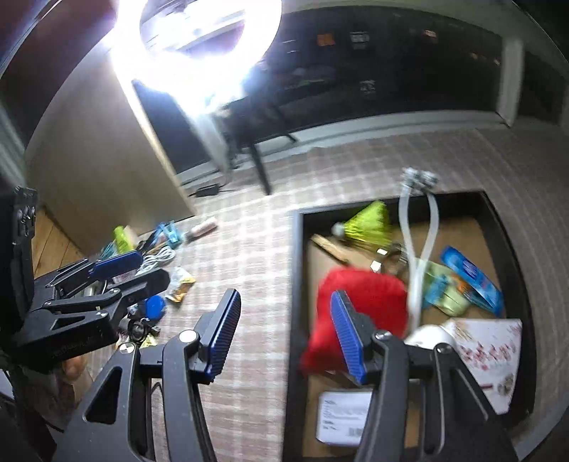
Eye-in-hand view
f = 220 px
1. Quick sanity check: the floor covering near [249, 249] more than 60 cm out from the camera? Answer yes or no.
No
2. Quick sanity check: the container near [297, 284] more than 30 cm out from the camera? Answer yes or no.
No
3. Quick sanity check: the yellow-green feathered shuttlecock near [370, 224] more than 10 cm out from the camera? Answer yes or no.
Yes
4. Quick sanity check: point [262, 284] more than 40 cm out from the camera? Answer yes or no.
No
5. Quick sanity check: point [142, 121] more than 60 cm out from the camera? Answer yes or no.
No
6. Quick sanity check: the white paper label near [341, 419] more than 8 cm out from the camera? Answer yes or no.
Yes
